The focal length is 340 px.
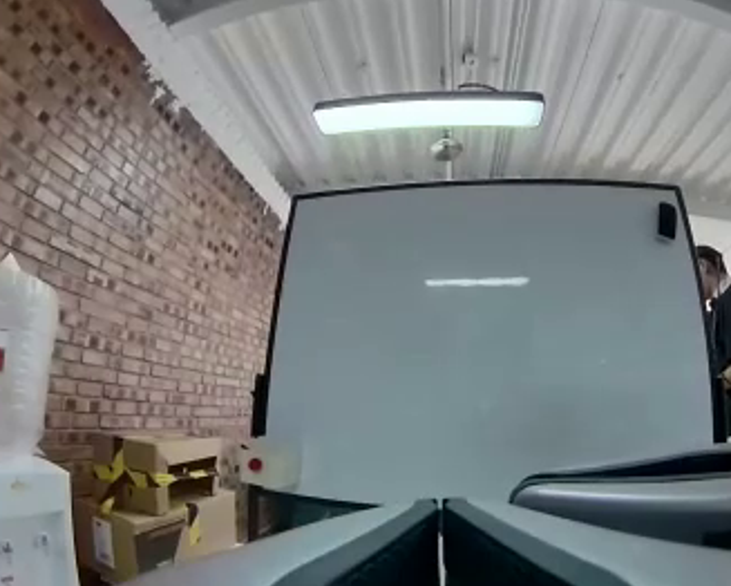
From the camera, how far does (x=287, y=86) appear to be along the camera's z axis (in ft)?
6.795

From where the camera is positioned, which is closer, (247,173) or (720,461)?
(720,461)

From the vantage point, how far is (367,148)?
2.584 m

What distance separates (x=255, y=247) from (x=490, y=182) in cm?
186.3

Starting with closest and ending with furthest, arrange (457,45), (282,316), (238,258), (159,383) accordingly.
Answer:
1. (282,316)
2. (159,383)
3. (457,45)
4. (238,258)

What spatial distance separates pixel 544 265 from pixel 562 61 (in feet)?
5.354

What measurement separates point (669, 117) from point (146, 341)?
3.321 metres

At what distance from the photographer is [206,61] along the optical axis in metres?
1.873

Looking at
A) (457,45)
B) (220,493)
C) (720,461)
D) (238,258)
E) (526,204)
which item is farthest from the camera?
(238,258)

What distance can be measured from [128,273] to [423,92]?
1.575 m

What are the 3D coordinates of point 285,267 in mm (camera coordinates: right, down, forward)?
(-240, -78, 1027)

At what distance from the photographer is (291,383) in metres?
0.895

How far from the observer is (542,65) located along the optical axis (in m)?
1.636

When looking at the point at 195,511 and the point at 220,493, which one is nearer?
the point at 195,511

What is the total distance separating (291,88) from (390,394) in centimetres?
210.1

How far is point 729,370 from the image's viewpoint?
0.846 metres

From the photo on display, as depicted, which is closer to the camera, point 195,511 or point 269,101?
point 195,511

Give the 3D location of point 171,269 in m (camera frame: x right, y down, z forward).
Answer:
(-0.966, -0.132, 1.635)

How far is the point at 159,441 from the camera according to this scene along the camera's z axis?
96.4 cm

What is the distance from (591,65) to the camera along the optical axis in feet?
5.032

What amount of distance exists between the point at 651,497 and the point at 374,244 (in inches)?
36.34

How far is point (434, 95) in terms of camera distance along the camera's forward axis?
1.548 meters

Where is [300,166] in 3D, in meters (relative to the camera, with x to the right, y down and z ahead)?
(-0.560, -1.066, 2.860)
